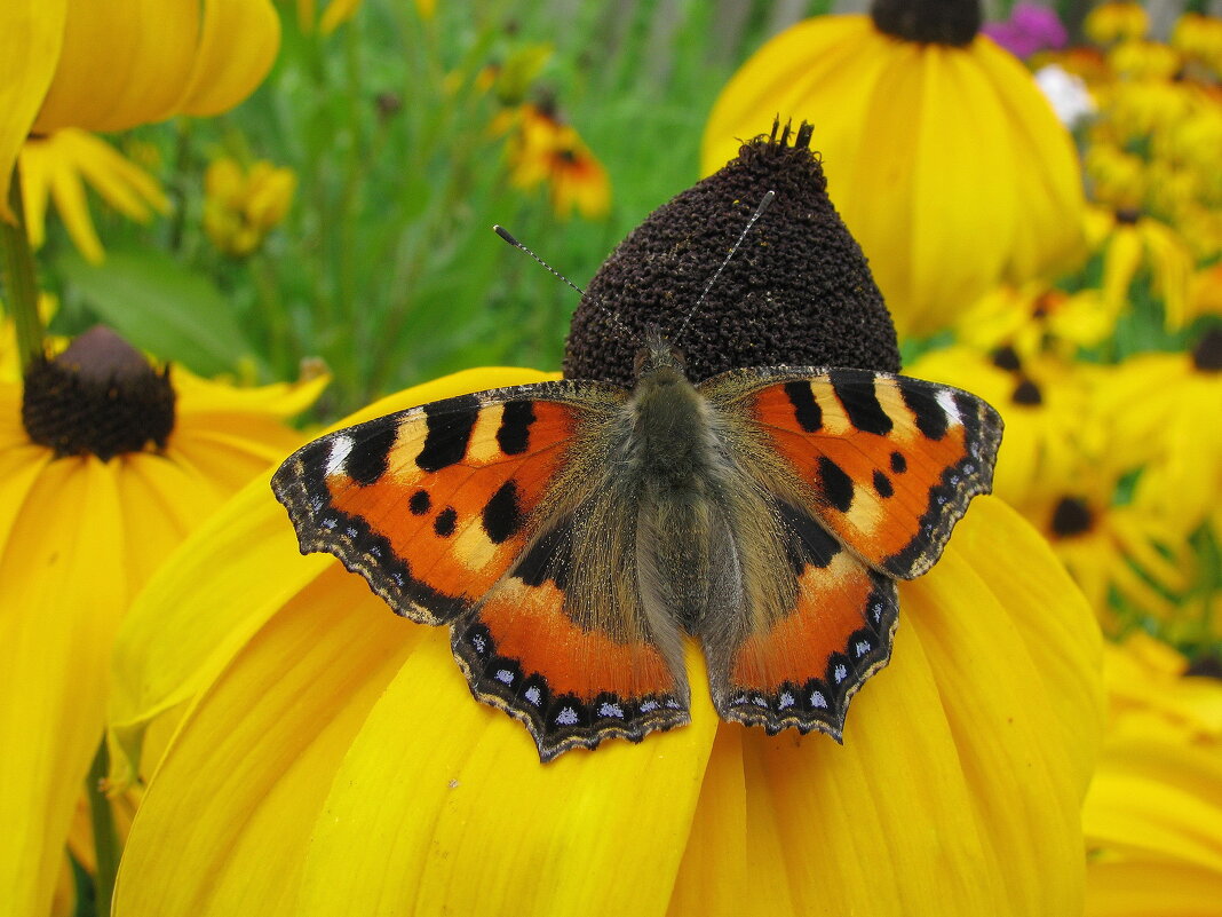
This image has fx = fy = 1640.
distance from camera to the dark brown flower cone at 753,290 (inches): 4
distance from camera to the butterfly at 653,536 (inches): 4
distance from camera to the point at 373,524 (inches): 4
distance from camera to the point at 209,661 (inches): 4
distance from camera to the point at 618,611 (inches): 4
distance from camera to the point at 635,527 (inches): 5
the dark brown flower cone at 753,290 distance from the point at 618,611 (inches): 1
